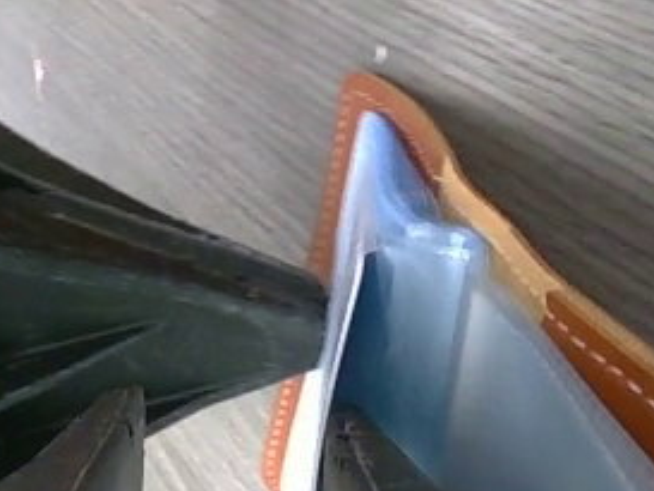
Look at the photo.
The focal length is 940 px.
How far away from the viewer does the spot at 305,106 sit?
8.4 inches
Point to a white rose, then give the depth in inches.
white rose not visible
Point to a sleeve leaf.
422,365
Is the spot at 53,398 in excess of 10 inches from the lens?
no
